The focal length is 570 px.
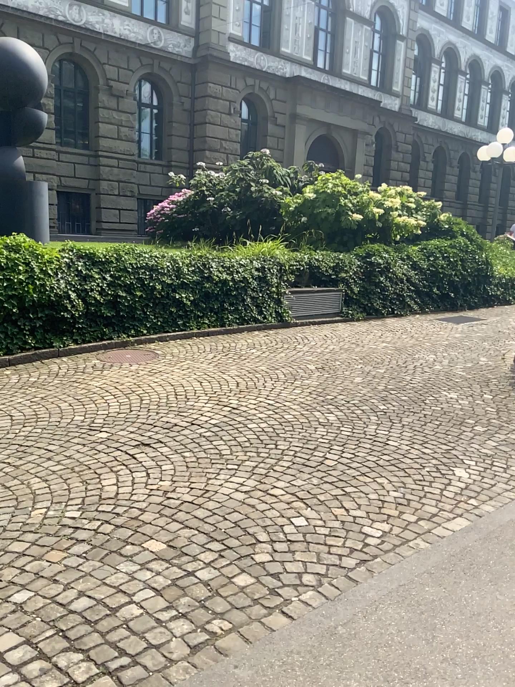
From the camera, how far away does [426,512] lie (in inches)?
131

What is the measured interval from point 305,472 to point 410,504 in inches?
28.3

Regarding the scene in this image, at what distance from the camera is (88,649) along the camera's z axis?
2008 mm

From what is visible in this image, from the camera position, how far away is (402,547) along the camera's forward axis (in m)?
2.89

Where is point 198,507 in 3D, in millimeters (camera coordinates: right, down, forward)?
(-325, 961, 3201)

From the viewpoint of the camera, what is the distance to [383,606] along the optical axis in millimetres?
2365

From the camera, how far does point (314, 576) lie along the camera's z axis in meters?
2.57

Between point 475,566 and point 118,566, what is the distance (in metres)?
1.68

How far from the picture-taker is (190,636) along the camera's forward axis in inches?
83.1

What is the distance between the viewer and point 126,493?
11.1ft

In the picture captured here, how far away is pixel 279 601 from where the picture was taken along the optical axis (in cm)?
237

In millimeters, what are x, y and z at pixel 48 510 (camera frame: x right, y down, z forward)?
(-1159, 968, 3174)

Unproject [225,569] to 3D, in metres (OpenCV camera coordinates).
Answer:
(-0.14, 1.05, 2.58)

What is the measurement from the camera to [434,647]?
2.12 m

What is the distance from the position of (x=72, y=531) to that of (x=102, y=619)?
2.64 feet
